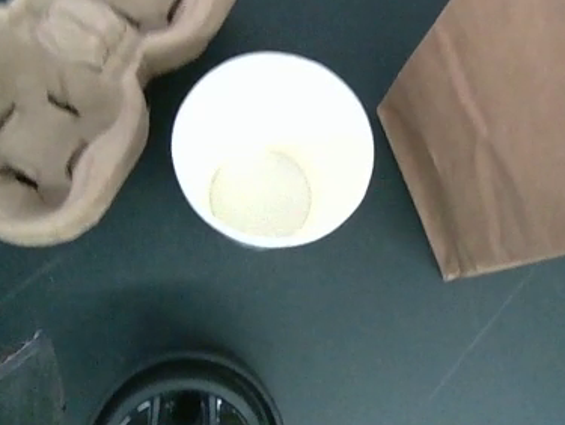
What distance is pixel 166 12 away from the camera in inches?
13.53

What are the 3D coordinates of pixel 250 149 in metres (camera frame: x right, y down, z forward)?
(-0.019, -0.039, 0.361)

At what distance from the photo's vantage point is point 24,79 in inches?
12.52

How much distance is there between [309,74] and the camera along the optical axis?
0.268 metres

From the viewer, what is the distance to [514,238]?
10.39 inches

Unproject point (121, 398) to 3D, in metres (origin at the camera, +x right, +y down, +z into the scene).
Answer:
(-0.068, 0.078, 0.260)

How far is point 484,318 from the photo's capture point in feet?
1.199

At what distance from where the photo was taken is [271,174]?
36.3 cm

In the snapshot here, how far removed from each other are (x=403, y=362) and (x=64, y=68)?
25.1 cm

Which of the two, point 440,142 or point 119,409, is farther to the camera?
point 440,142

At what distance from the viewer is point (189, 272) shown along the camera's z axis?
354 mm

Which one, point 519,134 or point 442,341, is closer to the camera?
point 519,134

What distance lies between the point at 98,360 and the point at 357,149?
18.9 cm

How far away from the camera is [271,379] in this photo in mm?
348

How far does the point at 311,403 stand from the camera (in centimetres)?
34.7

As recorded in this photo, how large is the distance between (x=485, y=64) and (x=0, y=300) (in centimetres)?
28.5

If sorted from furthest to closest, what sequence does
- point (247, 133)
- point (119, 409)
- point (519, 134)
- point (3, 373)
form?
point (247, 133)
point (119, 409)
point (519, 134)
point (3, 373)

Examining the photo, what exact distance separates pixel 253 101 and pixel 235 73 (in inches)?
1.25

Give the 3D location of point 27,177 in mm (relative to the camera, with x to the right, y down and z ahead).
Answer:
(-136, -20, 326)

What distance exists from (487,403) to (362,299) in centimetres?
9.9

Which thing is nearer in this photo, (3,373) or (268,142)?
(3,373)

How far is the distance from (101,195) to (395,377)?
0.649 ft

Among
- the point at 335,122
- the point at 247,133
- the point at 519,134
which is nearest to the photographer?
the point at 519,134
